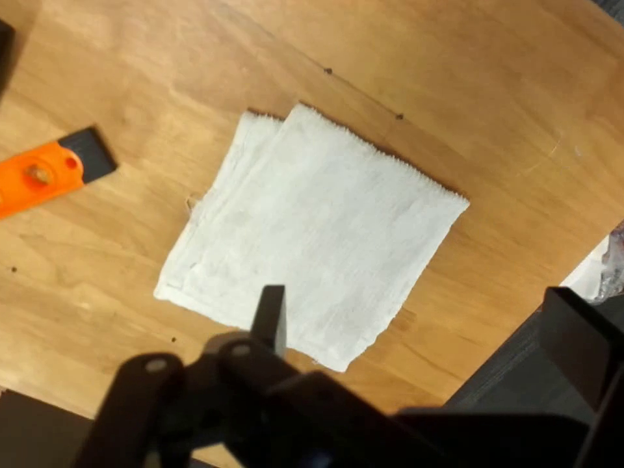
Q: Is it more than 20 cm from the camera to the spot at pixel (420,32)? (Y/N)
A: Y
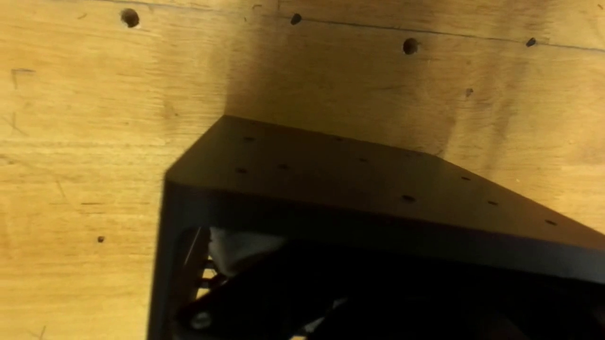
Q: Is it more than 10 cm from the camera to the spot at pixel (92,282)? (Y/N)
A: Y
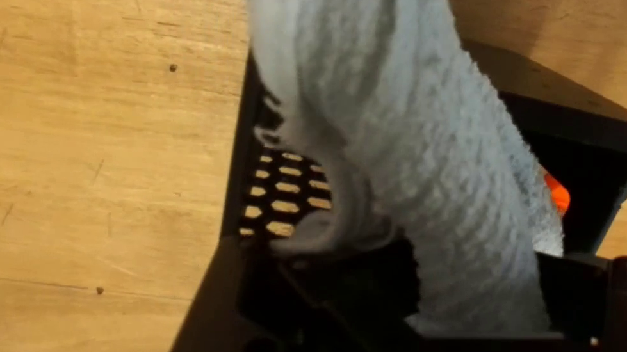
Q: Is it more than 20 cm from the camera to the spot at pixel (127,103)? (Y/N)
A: Y
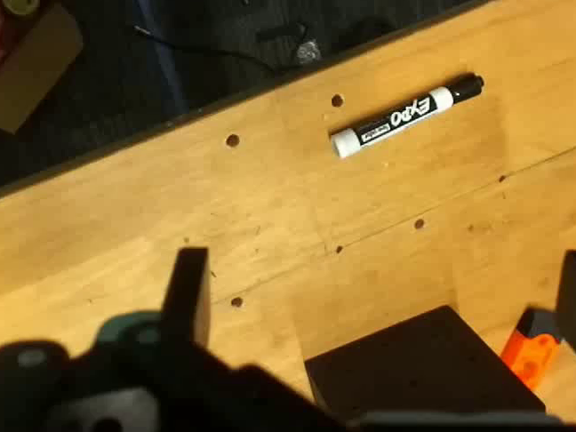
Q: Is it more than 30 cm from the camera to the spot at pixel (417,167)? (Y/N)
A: Y
